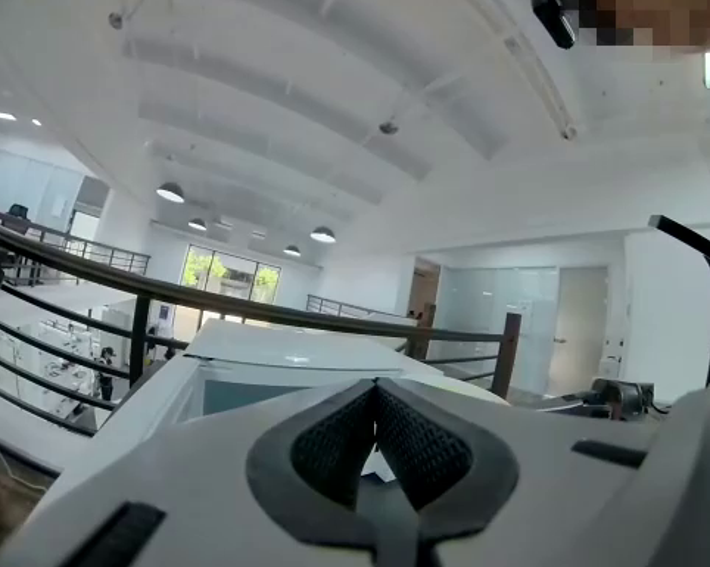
Report the depth difference of the spot at pixel (202,208) with respect to the spot at pixel (485,80).
4.48 meters

What depth does the camera see the spot at pixel (554,363) at?
3.18 meters

From this vantage point, how far off is the spot at pixel (517,124)?
2.17 meters

the depth at the spot at pixel (491,351)?
4.32 meters

I'm checking: the spot at pixel (282,74) further than 1 meter from the camera?
yes

What distance separates the spot at pixel (501,352) from the camera?
2.29 meters

